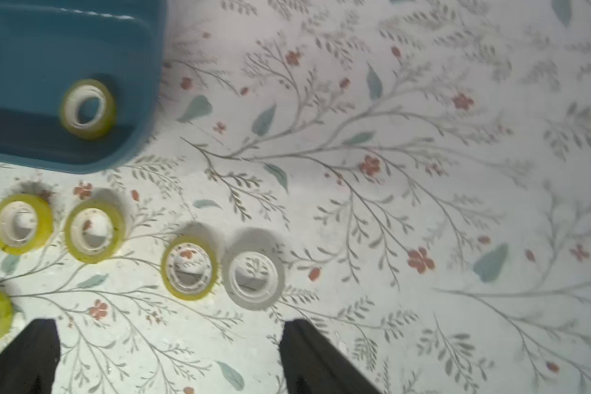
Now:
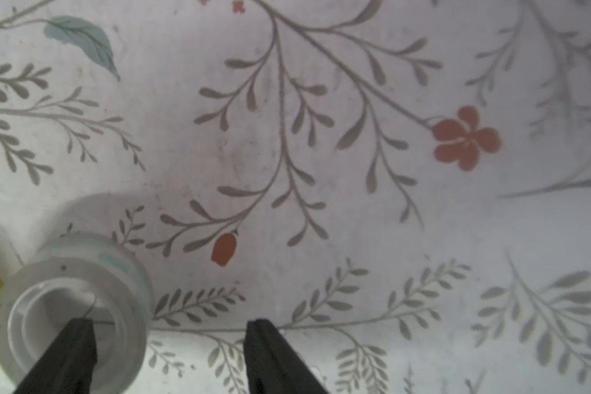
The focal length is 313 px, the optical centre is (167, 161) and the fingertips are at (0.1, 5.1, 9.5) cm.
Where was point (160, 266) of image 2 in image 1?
[285, 272]
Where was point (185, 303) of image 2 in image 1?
[292, 292]
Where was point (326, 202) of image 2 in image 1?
[360, 267]
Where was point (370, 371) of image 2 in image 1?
[369, 352]
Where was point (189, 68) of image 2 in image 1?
[316, 198]
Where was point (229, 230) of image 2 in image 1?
[318, 266]
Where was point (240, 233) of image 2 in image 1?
[322, 269]
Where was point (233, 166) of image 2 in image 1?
[325, 240]
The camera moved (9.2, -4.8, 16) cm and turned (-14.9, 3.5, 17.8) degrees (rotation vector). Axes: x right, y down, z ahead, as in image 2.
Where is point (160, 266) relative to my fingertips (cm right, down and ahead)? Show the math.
In image 1: (285, 272)
Lens distortion: small, but non-square pixels can throw off triangulation
Estimated depth ≈ 10.7 cm
Right of the camera ≈ -0.2 cm
Down from the camera ≈ 3.3 cm
Offset = (right, down, depth) - fingertips = (-0.2, 3.3, 10.7) - (0.1, 5.1, 9.5) = (-0.3, -1.8, 1.2) cm
Between the fingers? no
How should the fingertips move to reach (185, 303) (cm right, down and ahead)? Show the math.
In image 1: (292, 292)
Lens distortion: small
Corrected for the turn = (292, 292) rotated by (14.9, -3.5, -17.8) degrees = (284, 166)
Parallax in y = 166 - 303 = -137 px
Pixels from centre = 166 - 161 = 5 px
Depth = (focal length · move down - pixels from centre · move ahead) / parallax = (313 · (-4.8) - 5 · 16) / (-137) = (-1502.4 - 80) / (-137) = -1582.4 / (-137) = 11.6 cm
Right of the camera ≈ 0.6 cm
Down from the camera ≈ 4.9 cm
Offset = (right, down, depth) - fingertips = (0.6, 4.9, 11.6) - (0.1, 5.1, 9.5) = (0.5, -0.2, 2.1) cm
Between the fingers? no
